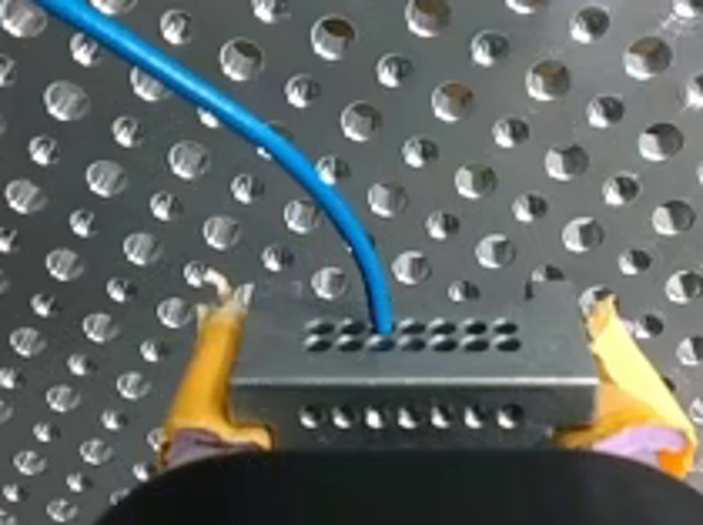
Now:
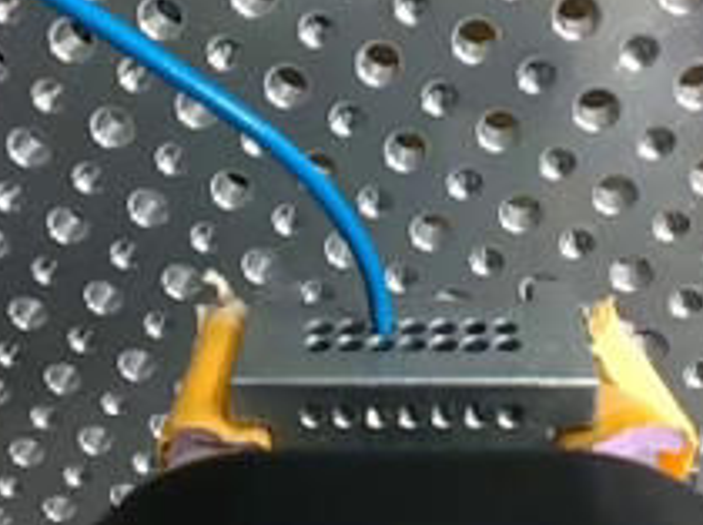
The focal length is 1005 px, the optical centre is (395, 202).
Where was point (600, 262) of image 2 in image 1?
out of view
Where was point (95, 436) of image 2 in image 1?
out of view
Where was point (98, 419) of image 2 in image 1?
out of view
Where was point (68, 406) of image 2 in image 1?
out of view
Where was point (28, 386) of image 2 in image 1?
out of view
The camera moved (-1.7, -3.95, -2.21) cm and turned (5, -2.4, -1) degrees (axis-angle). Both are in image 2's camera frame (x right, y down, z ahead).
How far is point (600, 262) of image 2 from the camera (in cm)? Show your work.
In image 1: out of view, so can't triangulate
Depth by eye ~ 22.0 cm
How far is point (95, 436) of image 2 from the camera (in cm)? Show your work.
In image 1: out of view, so can't triangulate
Depth by eye ~ 26.2 cm
